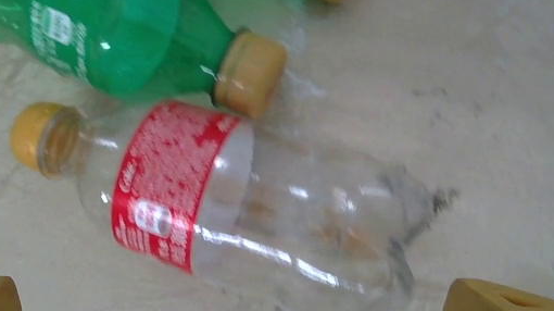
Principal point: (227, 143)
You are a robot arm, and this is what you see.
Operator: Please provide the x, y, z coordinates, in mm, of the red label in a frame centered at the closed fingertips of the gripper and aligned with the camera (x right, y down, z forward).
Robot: (-17, -35, 48)
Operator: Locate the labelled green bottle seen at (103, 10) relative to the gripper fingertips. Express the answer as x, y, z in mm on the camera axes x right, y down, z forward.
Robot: (-45, -81, 58)
